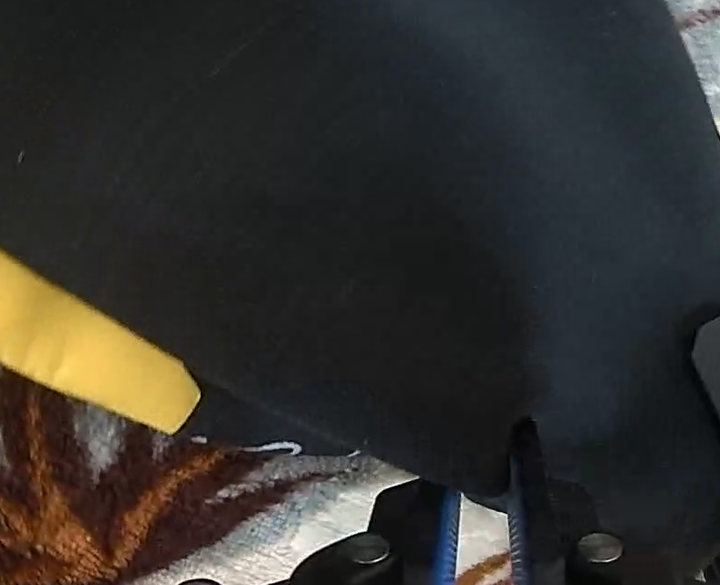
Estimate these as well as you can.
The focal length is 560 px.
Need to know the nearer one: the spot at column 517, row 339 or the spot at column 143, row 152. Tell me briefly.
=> the spot at column 143, row 152
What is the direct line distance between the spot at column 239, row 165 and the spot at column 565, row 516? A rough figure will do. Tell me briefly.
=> Approximately 73 millimetres.
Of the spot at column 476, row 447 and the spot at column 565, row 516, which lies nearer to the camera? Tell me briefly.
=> The nearer one is the spot at column 565, row 516.
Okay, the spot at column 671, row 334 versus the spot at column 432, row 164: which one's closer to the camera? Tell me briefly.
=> Closer: the spot at column 432, row 164
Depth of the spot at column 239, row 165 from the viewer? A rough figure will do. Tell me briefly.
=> The depth is 76 millimetres.
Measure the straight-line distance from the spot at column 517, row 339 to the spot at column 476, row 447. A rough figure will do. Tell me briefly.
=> Looks like 23 millimetres.
